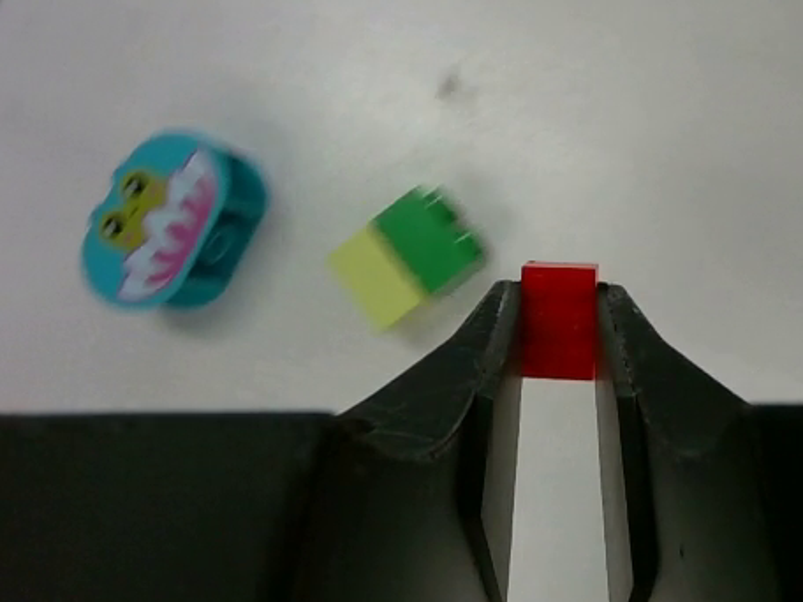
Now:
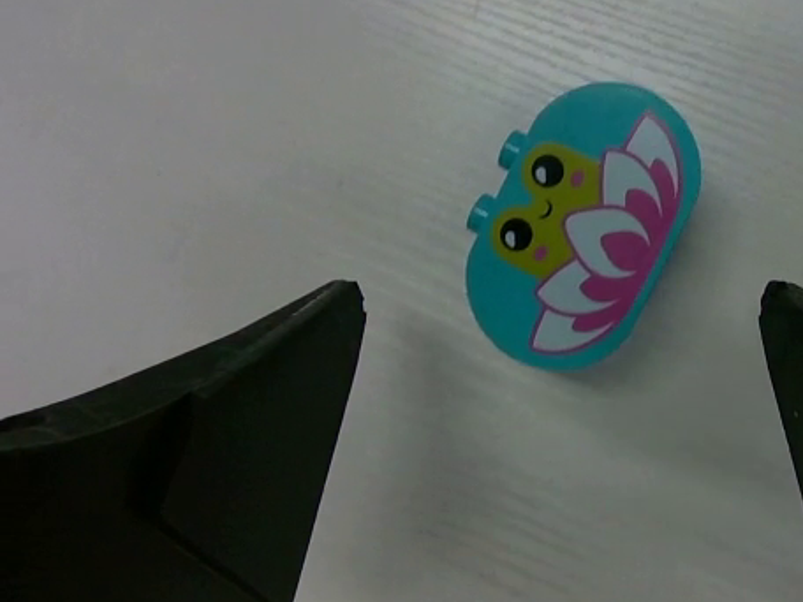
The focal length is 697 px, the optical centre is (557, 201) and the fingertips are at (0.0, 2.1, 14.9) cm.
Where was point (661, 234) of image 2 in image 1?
[202, 223]
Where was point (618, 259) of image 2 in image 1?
[176, 239]
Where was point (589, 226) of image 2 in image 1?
[158, 218]
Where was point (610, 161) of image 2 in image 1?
[173, 178]
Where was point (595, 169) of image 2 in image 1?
[164, 184]
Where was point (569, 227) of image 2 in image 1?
[146, 220]
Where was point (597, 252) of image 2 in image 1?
[163, 235]
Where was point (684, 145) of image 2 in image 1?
[228, 169]
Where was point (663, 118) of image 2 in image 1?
[209, 153]
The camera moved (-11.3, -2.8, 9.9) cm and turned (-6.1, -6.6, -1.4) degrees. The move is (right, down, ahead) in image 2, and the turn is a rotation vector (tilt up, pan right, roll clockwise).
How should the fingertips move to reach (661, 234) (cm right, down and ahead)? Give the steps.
Match in image 1: (202, 223)
Lens distortion: small
Without the rotation = (202, 223) rotated by (6.1, 6.6, 1.4) degrees = (298, 142)
Parallax in x = 298 − 661 = -363 px
Pixels from centre = 298 − 557 = -259 px
Depth = (focal length × move right − pixels from centre × move ahead) / parallax = (697 × (-11.3) − (-259) × 9.9) / (-363) = (-7876.1 − (-2564.1)) / (-363) = -5312 / (-363) = 14.6 cm
Right of the camera = (x − centre x) × depth / focal length = (661 − 557) × 14.6 / 697 = 2.2 cm
Down from the camera = (y − centre y) × depth / focal length = (234 − 201) × 14.6 / 697 = 0.7 cm
Offset = (right, down, depth) − fingertips = (2.2, 0.7, 14.6) − (0.0, 2.1, 14.9) = (2.2, -1.4, -0.3) cm
Between the fingers? maybe
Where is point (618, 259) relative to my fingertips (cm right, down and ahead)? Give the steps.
Match in image 1: (176, 239)
Lens distortion: small
Without the rotation = (176, 239) rotated by (6.1, 6.6, 1.4) degrees = (275, 157)
Parallax in x = 275 − 618 = -343 px
Pixels from centre = 275 − 557 = -282 px
Depth = (focal length × move right − pixels from centre × move ahead) / parallax = (697 × (-11.3) − (-282) × 9.9) / (-343) = (-7876.1 − (-2791.8)) / (-343) = -5084.3 / (-343) = 14.8 cm
Right of the camera = (x − centre x) × depth / focal length = (618 − 557) × 14.8 / 697 = 1.3 cm
Down from the camera = (y − centre y) × depth / focal length = (259 − 201) × 14.8 / 697 = 1.2 cm
Offset = (right, down, depth) − fingertips = (1.3, 1.2, 14.8) − (0.0, 2.1, 14.9) = (1.3, -0.9, -0.1) cm
Between the fingers? maybe
